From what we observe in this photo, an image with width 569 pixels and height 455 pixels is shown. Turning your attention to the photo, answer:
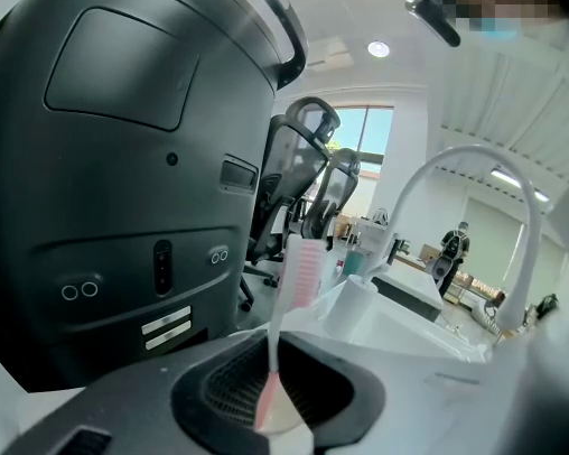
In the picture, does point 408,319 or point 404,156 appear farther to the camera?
point 404,156

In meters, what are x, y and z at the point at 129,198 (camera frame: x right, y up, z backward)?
(-0.175, 0.038, -0.149)

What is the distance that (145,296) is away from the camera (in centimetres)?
18.6

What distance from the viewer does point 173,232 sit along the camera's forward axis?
0.213 m

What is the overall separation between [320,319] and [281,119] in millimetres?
694

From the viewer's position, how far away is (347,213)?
16.902 ft

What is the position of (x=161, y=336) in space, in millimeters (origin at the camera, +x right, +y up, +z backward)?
(-212, -188, -213)

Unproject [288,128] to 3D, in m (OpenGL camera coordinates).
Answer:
(0.022, 0.407, -0.656)

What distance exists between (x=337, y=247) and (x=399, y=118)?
3.928m

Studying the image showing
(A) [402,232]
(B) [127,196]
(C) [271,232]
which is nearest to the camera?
(B) [127,196]

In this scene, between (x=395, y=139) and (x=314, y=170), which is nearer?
(x=314, y=170)

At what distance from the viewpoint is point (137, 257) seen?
17.1 cm

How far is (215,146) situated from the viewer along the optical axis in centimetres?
23.8

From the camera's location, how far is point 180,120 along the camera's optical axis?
0.175 m

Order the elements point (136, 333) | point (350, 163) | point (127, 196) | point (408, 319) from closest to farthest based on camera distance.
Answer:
point (127, 196) < point (136, 333) < point (408, 319) < point (350, 163)

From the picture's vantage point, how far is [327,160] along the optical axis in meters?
0.971

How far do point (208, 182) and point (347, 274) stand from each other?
6.756 feet

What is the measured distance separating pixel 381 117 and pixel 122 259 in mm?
6256

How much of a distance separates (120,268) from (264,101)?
38.8 centimetres

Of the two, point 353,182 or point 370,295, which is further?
point 353,182

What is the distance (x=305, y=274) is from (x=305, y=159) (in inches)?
33.34

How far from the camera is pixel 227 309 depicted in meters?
0.388

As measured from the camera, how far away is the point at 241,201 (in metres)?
0.340
